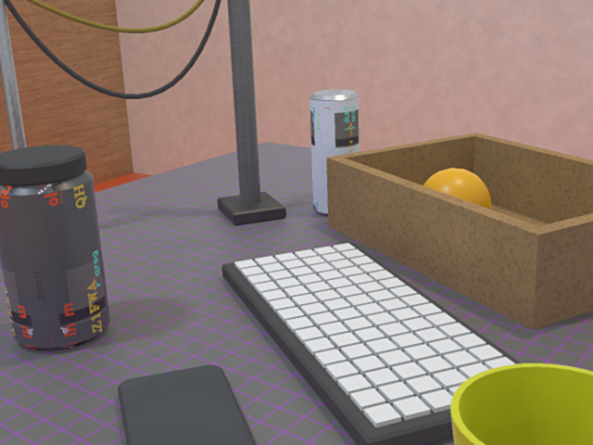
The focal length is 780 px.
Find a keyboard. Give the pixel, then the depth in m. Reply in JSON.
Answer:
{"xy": [365, 340], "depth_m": 0.536}

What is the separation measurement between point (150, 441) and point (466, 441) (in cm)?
22.4

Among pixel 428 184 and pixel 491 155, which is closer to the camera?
pixel 428 184

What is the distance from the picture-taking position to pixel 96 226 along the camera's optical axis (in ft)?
1.90

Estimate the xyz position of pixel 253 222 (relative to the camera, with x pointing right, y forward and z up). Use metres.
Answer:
(-0.047, 0.848, 0.001)

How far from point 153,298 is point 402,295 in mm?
213

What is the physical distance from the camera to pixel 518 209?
0.84 m

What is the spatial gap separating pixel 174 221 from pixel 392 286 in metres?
0.33

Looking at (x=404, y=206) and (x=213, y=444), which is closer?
(x=213, y=444)

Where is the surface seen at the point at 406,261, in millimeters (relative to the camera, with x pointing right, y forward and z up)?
(101, 712, -36)

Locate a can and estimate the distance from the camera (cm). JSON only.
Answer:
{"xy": [331, 135], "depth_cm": 82.8}

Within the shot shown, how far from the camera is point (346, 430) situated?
45.9 cm

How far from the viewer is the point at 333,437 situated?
45.7 centimetres

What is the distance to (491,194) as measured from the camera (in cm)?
87.2

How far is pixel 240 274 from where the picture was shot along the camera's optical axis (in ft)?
2.20

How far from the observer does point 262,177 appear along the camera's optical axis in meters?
1.04

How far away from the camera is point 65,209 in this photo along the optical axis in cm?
54.5

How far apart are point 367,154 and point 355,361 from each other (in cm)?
34.9

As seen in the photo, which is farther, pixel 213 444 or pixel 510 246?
pixel 510 246

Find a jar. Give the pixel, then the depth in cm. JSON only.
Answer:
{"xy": [51, 247], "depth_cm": 54.7}
